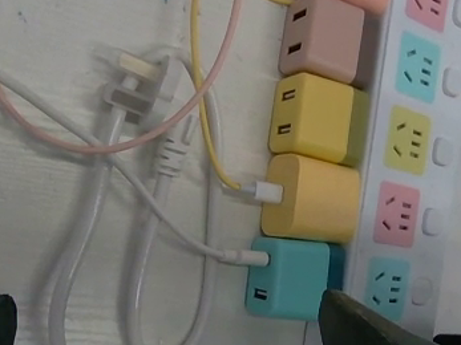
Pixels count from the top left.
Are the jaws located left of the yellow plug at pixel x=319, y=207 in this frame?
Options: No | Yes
Yes
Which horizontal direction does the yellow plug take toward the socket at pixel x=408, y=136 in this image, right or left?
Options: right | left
right
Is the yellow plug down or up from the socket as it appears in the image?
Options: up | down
down
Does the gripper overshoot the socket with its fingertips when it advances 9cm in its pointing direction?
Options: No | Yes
No
